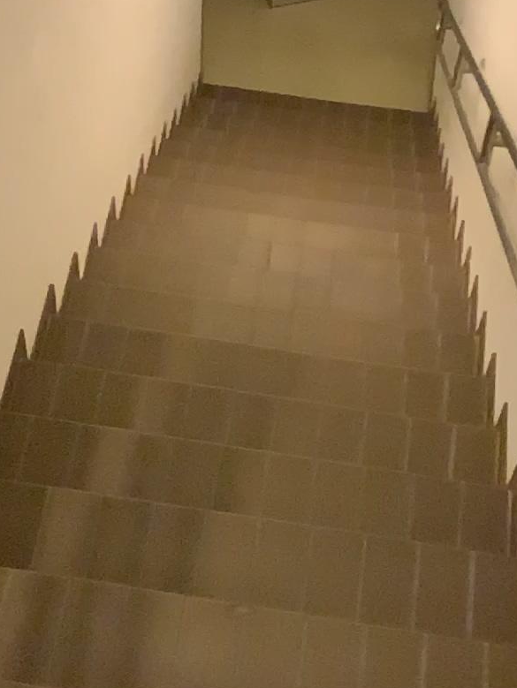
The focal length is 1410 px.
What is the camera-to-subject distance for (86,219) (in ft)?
13.7

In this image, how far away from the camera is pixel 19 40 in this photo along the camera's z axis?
117 inches

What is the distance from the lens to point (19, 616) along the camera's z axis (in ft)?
7.90

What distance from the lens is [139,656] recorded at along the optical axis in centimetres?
236

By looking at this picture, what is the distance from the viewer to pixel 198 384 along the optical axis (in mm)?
3482

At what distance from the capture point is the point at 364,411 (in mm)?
3471

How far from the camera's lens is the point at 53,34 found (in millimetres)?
3324
